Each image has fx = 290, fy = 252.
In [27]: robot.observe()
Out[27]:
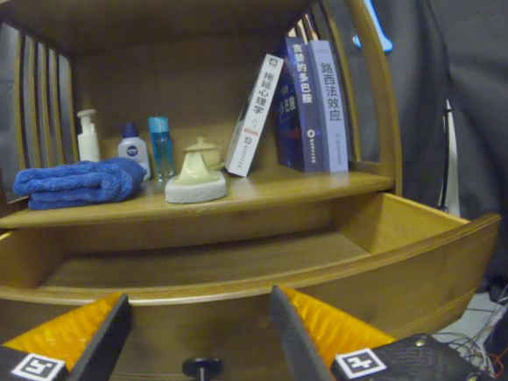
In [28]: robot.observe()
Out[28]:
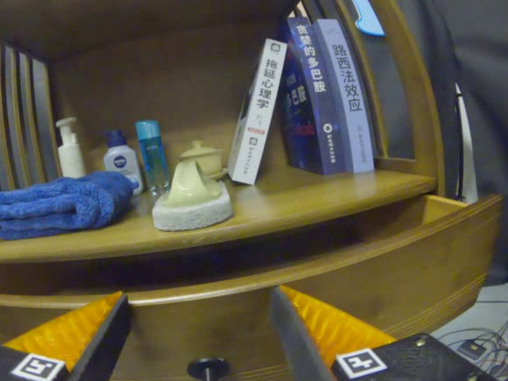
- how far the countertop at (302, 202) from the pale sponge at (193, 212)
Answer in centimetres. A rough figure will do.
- 11 centimetres
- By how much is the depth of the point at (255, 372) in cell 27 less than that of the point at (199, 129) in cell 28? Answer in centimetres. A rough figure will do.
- 40 centimetres
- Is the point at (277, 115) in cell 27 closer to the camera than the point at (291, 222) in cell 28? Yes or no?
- no
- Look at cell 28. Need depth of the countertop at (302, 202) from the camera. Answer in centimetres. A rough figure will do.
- 28 centimetres
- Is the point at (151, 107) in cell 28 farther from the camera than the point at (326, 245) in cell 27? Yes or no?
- yes
